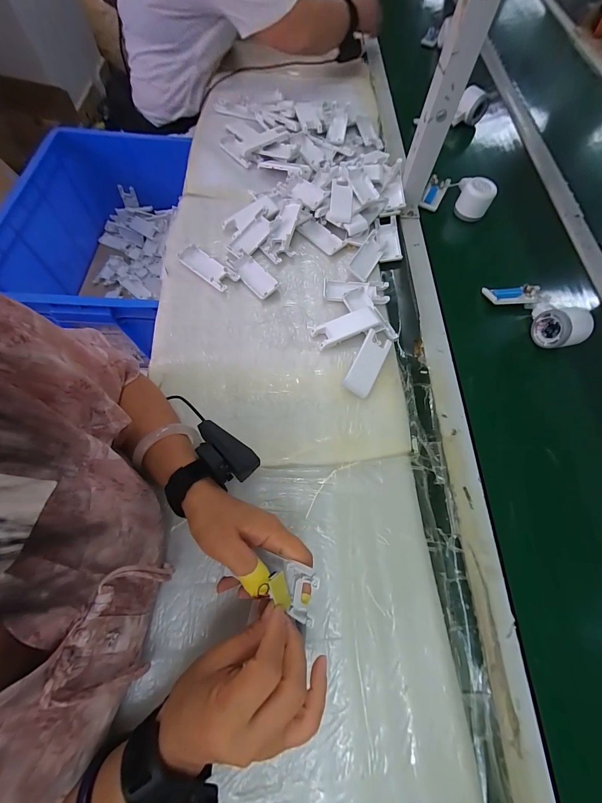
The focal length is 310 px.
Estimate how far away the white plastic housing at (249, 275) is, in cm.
50.1
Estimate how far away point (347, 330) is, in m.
0.45
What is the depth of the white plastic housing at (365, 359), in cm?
43.7
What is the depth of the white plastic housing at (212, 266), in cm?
50.0
